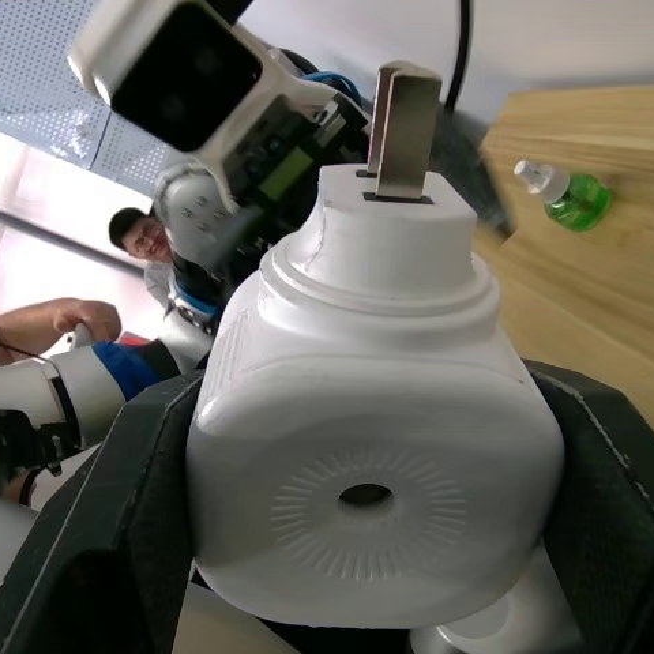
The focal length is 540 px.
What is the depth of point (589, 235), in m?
0.44
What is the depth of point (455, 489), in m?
0.08
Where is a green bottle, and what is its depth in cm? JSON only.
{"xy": [577, 200], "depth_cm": 43.2}
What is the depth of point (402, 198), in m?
0.08
